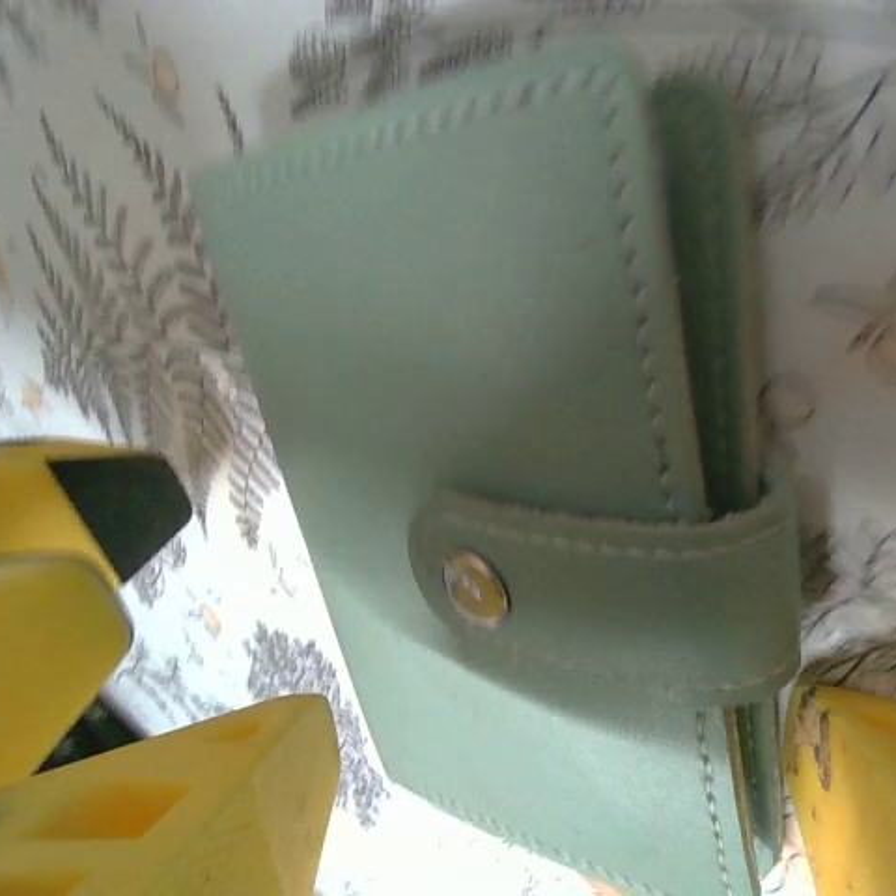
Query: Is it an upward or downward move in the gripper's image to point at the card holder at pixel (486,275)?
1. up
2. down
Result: 1. up
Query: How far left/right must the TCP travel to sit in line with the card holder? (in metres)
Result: Left by 0.008 m.
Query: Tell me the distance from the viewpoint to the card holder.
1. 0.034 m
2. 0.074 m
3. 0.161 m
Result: 2. 0.074 m
